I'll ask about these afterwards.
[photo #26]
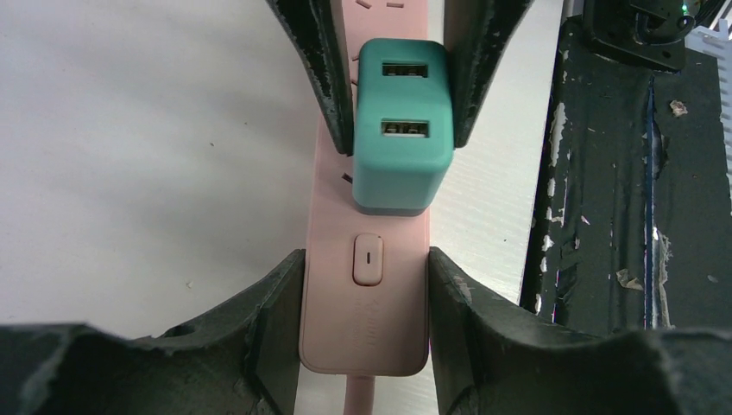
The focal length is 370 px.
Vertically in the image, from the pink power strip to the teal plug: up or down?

Up

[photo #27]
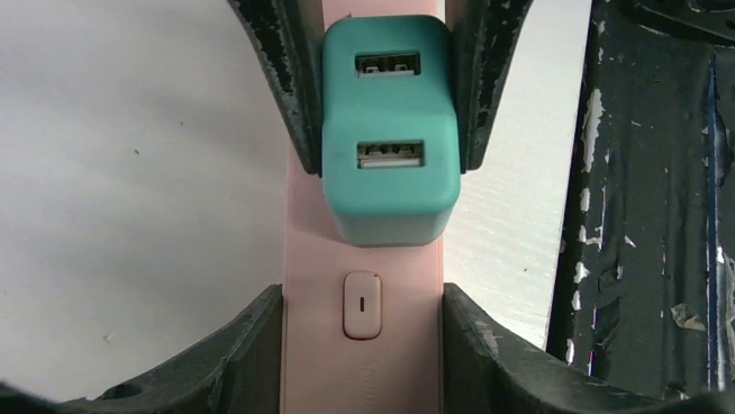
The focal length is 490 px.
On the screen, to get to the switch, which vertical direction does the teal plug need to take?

Down

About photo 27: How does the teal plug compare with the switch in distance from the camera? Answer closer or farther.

Closer

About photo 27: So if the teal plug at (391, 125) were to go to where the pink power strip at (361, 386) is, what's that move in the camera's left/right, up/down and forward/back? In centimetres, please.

0.6 centimetres left, 5.8 centimetres down and 3.3 centimetres forward

